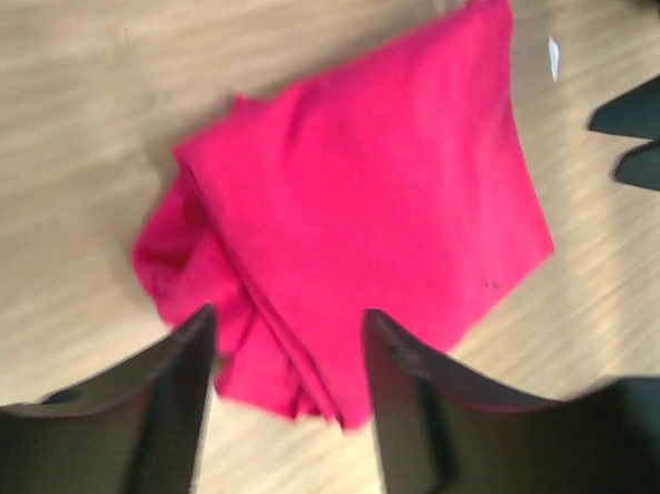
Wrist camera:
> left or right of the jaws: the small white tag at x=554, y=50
right
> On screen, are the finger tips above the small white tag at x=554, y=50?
no
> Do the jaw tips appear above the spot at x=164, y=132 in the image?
no
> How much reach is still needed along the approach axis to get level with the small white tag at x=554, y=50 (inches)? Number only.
9.6
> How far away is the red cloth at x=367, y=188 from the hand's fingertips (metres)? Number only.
0.098
